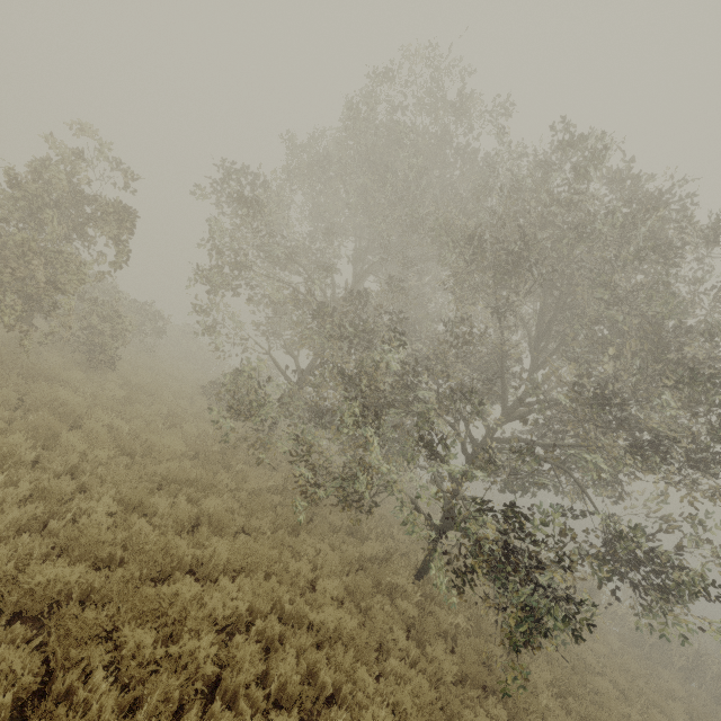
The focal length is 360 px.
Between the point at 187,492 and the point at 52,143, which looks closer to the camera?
the point at 187,492

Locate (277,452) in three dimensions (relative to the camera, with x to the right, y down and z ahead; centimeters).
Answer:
(-326, 362, 1420)

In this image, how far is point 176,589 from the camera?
5.63 m

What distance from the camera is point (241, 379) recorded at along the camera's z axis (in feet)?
38.2

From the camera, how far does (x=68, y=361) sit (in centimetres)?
1241

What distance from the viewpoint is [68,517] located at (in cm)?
553

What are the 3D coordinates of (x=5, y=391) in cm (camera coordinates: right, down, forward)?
(-773, 67, 784)

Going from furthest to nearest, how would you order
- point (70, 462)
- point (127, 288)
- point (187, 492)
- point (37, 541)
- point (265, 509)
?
point (127, 288)
point (265, 509)
point (187, 492)
point (70, 462)
point (37, 541)

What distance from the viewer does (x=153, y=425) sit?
32.6ft

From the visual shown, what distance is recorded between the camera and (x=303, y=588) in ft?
24.0

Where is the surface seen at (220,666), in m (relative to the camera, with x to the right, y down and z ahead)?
(-1.93, 4.20, 4.95)

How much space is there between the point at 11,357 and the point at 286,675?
10018 mm

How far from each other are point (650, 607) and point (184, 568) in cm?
970

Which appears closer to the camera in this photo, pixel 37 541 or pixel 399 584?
pixel 37 541

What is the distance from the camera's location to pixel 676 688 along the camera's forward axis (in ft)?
40.8

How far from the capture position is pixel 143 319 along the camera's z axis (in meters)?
19.6

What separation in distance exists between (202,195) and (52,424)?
25.5ft

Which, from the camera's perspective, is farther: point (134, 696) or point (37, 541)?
point (37, 541)

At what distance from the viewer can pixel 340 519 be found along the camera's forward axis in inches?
450

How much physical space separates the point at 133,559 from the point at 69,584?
130 centimetres

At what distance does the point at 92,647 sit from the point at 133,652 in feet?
2.45

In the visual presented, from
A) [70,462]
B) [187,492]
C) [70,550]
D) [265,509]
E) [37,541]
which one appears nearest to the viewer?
[37,541]

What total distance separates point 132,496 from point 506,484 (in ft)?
33.8
